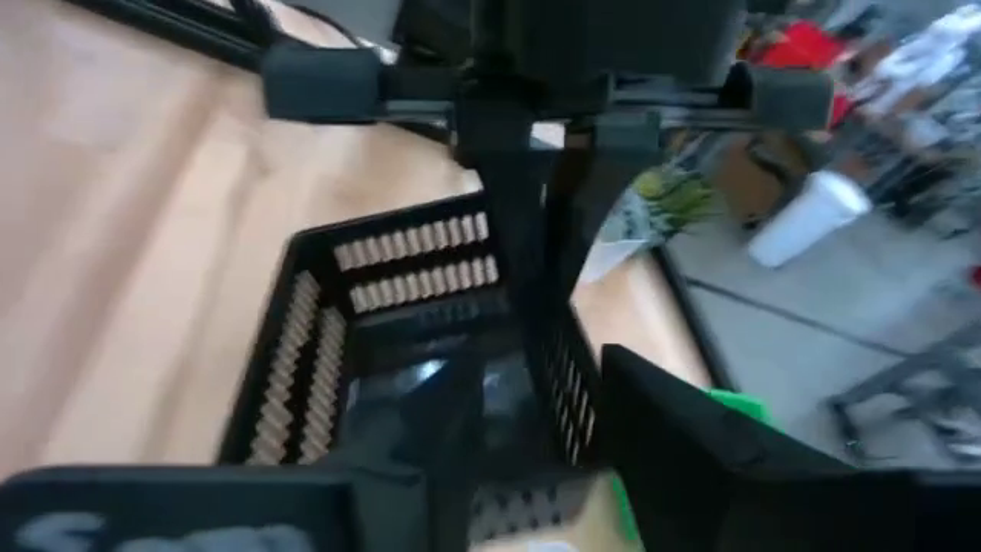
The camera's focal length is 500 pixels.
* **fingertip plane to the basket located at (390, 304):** 0.123 m
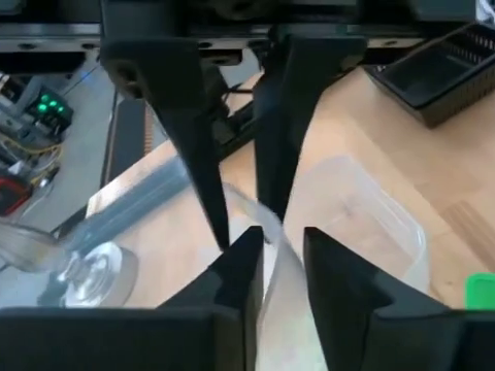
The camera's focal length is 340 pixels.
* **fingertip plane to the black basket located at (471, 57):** 0.320 m
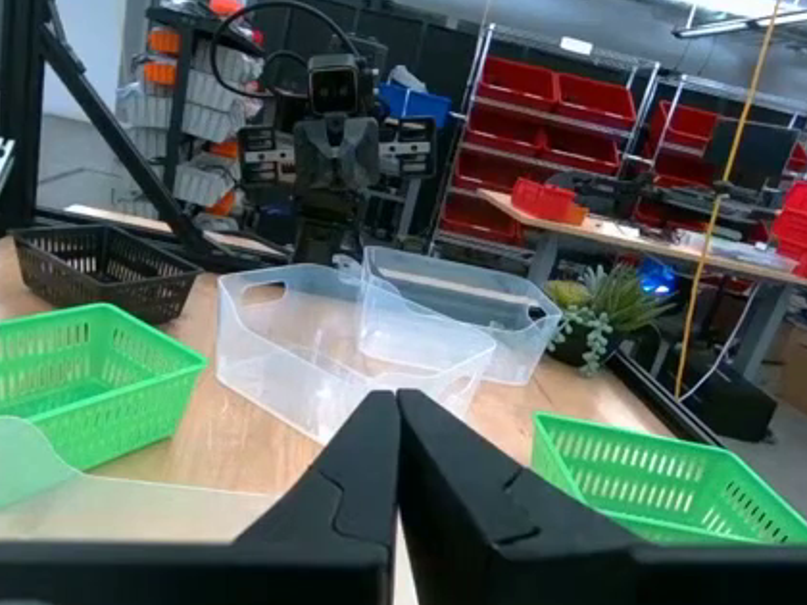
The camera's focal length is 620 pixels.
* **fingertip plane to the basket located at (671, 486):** 0.264 m
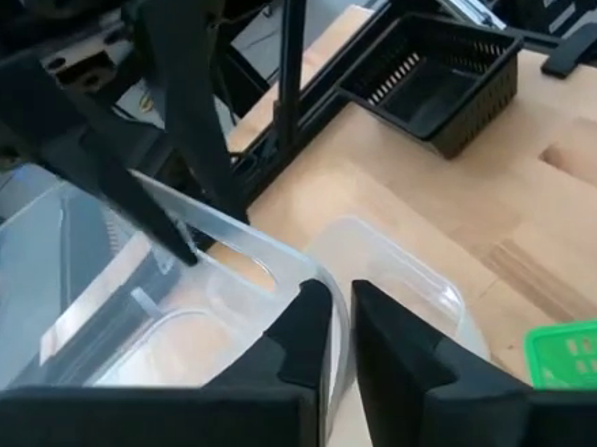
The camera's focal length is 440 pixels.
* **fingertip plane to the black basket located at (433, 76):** 0.408 m
